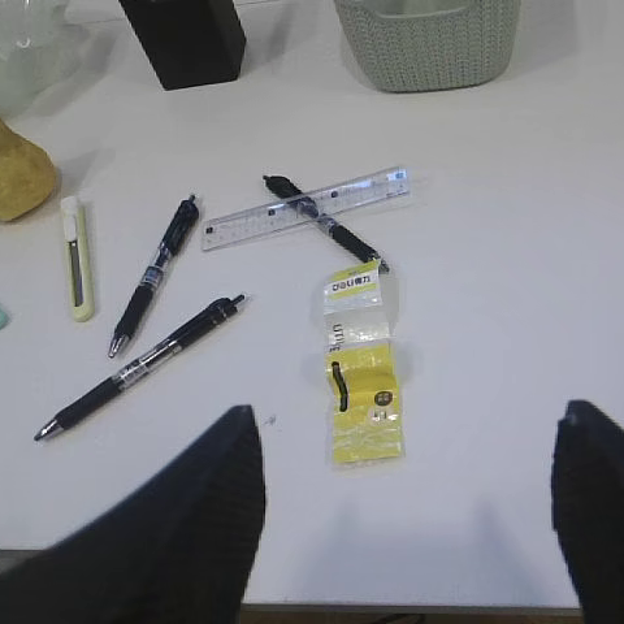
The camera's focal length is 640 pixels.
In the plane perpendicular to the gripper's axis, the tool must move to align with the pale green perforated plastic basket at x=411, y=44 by 15 millimetres to the right and 38 millimetres up.
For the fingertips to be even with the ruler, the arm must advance 361 millimetres.
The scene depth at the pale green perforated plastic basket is 507 millimetres.
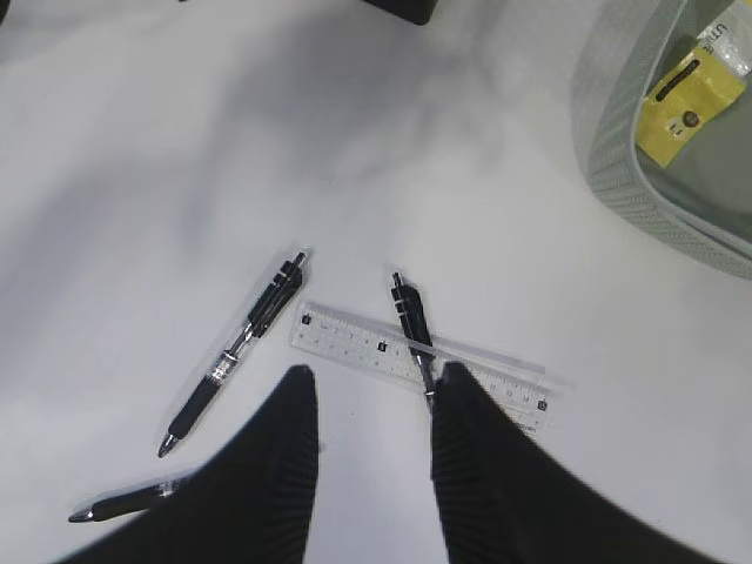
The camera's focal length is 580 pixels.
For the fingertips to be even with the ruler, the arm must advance 203 millimetres.
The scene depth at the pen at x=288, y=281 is 349 millimetres.
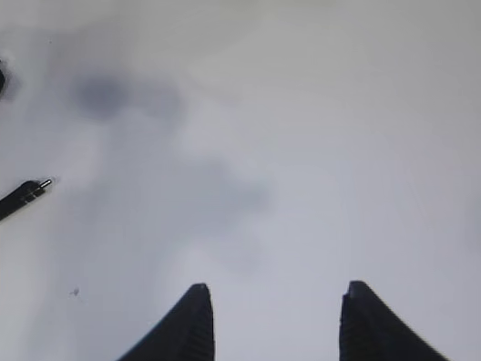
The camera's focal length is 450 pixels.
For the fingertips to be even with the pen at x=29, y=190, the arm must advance 251 millimetres.
